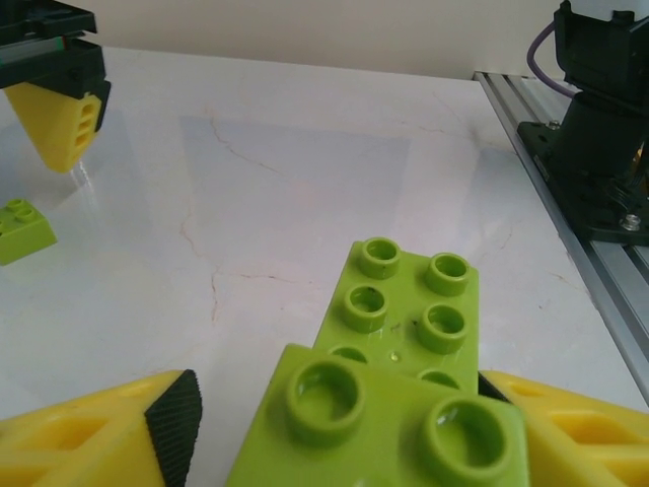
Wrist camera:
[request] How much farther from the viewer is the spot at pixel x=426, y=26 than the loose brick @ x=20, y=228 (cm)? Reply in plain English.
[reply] That's about 33.9 cm.
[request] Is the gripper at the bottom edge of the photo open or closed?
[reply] Open, with its fingers apart
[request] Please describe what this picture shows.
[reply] The picture shows green toy building bricks near the yellow, black-padded fingers of a gripper above a white surface, with another yellow and black gripper at the upper left and a black device mounted on a metal rail at the right.
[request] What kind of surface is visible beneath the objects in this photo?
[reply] The surface is a smooth, glossy white tabletop with fine reddish-brown crack-like lines.
